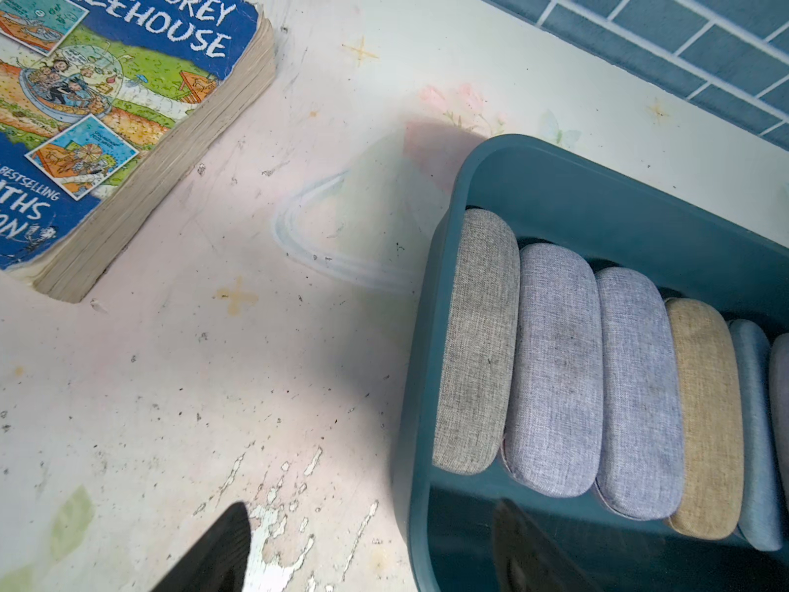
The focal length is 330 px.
From the fingertips, the distance to the dark teal storage box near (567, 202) comes to 22.4 cm.
Compared with the fingertips, the book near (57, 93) sits off to the side by 17.0 cm left.
Along where the gripper points, the separation between its tips and the book is 14.8 cm.
